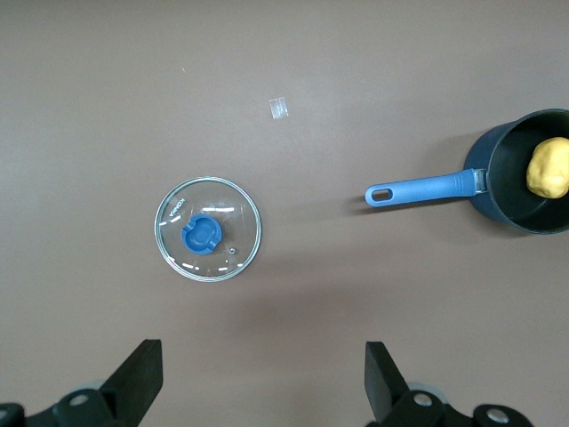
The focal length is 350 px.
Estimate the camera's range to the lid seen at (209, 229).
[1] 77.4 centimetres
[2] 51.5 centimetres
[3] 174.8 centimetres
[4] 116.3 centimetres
[2] 51.5 centimetres
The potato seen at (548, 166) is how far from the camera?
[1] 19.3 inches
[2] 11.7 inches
[1] 19.3 inches
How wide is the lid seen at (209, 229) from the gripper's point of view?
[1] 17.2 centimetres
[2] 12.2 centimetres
[1] 17.2 centimetres
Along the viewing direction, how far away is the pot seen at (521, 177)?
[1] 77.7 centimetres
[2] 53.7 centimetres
[2] 53.7 centimetres
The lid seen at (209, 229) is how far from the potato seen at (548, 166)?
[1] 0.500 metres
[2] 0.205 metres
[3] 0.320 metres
[1] 0.500 metres
